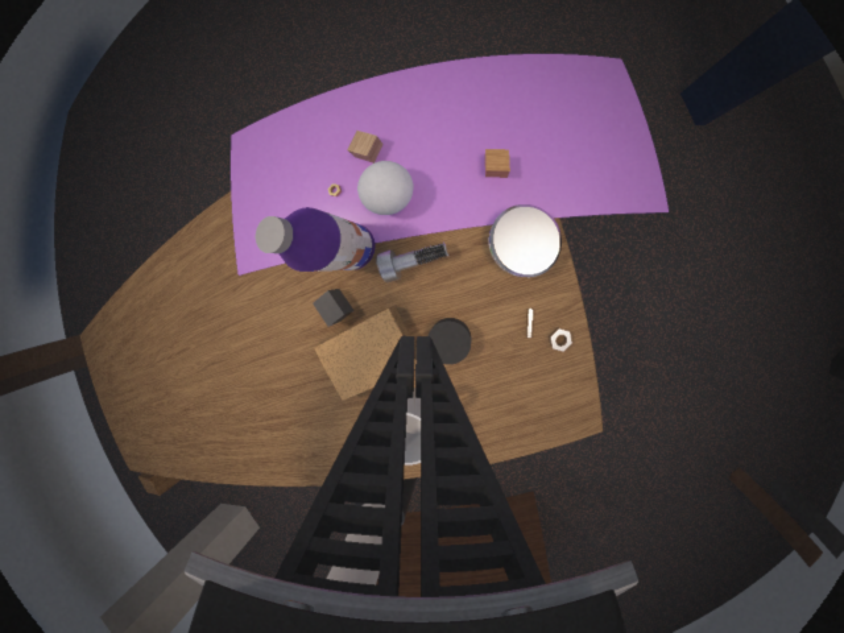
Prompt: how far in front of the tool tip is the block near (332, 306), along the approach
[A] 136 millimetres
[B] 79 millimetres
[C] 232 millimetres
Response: C

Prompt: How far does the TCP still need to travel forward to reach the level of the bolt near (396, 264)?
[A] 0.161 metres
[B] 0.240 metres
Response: B

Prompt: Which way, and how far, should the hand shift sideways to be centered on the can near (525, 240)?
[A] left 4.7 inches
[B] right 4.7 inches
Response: B

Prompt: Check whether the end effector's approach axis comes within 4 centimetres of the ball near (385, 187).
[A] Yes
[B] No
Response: B

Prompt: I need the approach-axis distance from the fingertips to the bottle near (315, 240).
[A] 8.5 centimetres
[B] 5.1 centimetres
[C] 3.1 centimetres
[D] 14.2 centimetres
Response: D

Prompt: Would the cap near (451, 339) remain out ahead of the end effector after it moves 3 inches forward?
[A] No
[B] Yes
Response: B

